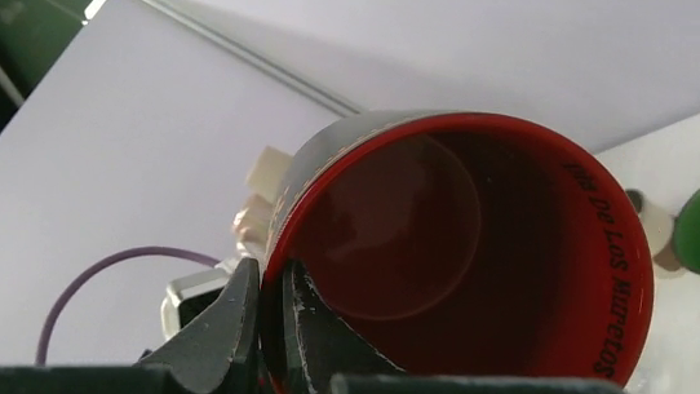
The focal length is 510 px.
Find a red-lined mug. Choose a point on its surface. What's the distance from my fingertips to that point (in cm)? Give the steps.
Where the fingertips would meet: pixel (273, 264), depth ≈ 14.9 cm
Red-lined mug: pixel (469, 239), depth ≈ 20.2 cm
Ahead = object depth − fingertip depth = 20.2 − 14.9 = 5.3 cm
Right of the fingertips ≈ 7.7 cm
Down from the fingertips ≈ -0.3 cm
Distance = √(ahead² + right² + down²) = √(5.3² + 7.7² + (-0.3)²) = 9.4 cm
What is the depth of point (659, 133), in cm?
69.2
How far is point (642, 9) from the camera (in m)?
0.563
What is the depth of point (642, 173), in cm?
68.2
